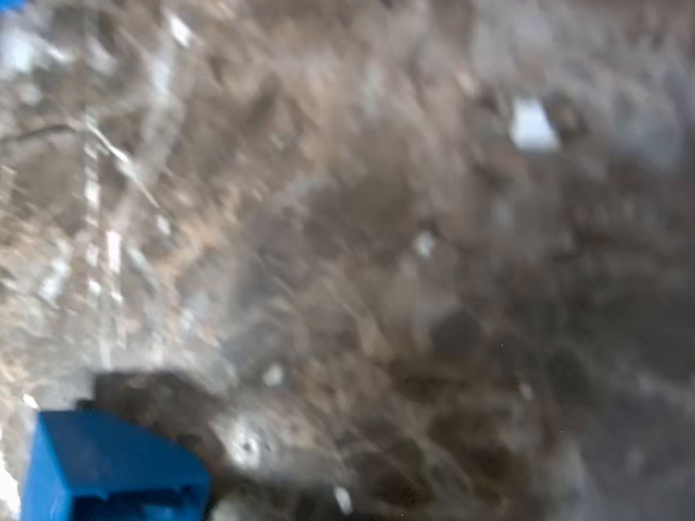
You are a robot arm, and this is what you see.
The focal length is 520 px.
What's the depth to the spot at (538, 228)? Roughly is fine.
roughly 10 cm

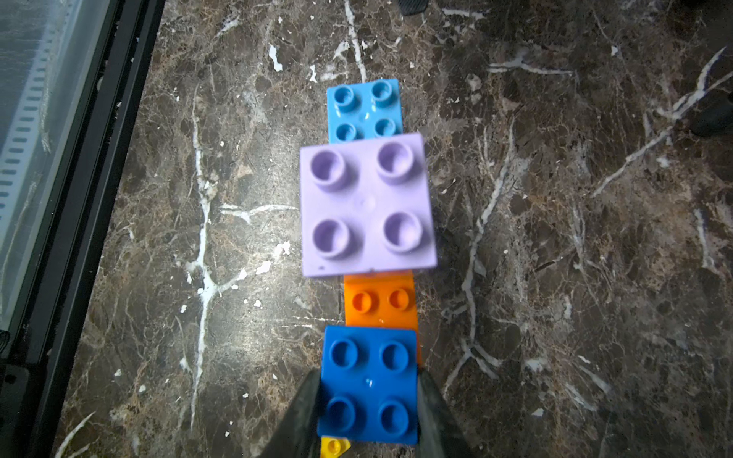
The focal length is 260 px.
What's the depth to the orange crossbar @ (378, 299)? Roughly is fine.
roughly 10 cm

